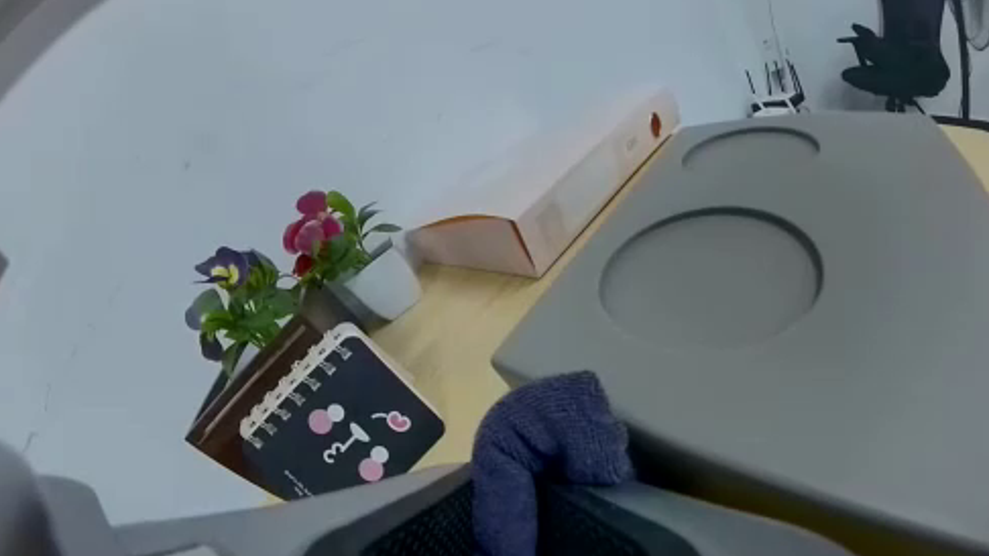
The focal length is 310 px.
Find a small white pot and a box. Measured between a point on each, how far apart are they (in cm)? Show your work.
Small white pot: pixel (385, 288), depth ≈ 30.9 cm
Box: pixel (511, 214), depth ≈ 20.9 cm
Difference across the image ≈ 13.9 cm
Depth difference = 30.9 − 20.9 = 10.0 cm
Distance = √(difference across the image² + depth difference²) = √(13.9² + 10.0²) = 17.1 cm
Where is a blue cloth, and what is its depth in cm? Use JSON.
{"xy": [552, 428], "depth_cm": 9.4}
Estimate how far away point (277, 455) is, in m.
0.143
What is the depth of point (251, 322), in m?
0.183
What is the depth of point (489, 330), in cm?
22.8
